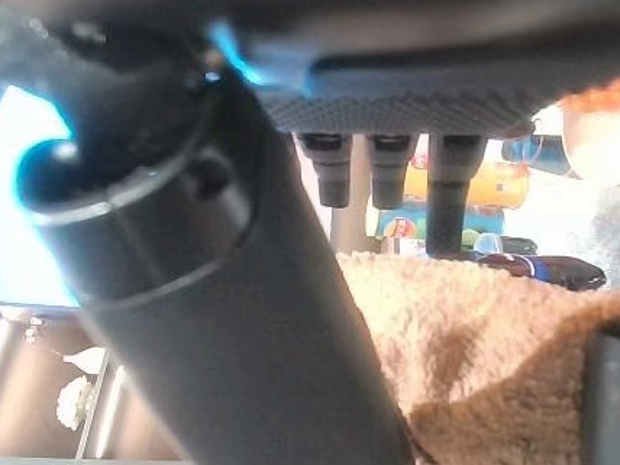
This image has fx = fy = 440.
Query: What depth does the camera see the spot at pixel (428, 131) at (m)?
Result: Roughly 0.086 m.
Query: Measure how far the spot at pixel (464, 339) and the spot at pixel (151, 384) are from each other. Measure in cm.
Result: Roughly 6.6 cm.
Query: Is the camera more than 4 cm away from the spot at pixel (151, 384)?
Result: Yep.
